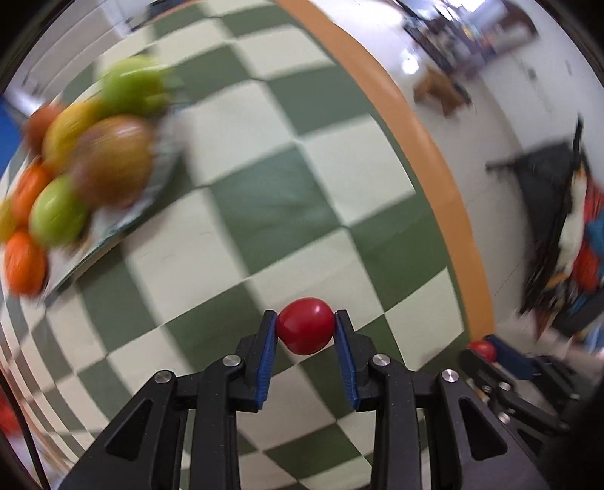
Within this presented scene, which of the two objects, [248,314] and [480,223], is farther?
[480,223]

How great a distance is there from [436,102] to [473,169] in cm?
45.5

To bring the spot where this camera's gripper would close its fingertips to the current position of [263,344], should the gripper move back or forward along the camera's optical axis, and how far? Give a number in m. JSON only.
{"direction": "back", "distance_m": 0.042}

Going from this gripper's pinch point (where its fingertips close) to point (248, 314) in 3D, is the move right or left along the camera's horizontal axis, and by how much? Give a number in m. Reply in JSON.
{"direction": "left", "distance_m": 0.040}

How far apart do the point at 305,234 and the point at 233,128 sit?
0.335ft

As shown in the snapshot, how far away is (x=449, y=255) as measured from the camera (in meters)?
0.18

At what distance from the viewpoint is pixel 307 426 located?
16.8cm

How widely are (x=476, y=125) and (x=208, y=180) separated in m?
1.68

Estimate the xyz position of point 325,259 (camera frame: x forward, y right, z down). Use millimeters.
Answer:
(167, 15, 2)

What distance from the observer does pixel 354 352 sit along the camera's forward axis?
0.08m

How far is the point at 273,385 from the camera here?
16.3 cm

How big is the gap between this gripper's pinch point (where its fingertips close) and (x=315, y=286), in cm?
3.9

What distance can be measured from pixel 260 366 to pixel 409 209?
164 millimetres

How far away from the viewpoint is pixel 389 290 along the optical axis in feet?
0.57

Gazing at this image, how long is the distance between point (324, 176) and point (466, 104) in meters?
1.31

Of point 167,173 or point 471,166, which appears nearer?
point 167,173

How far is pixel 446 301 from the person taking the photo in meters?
0.18

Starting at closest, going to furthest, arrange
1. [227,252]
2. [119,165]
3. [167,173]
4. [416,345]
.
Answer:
[119,165]
[167,173]
[227,252]
[416,345]

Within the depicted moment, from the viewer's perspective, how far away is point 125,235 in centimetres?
14.5

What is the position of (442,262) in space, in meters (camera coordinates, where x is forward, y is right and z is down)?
(0.182, 0.124, 0.006)

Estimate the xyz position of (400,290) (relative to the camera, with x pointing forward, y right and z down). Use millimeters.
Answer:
(176, 79, 28)

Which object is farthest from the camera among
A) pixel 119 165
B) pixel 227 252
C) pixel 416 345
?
pixel 416 345

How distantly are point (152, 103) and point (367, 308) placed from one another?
22.4 cm

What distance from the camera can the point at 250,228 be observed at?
16.0 cm

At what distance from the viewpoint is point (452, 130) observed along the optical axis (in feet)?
3.23

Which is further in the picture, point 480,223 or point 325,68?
point 480,223

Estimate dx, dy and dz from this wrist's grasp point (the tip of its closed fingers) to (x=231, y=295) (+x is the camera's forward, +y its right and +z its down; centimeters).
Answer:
(2.8, -5.1, -0.6)
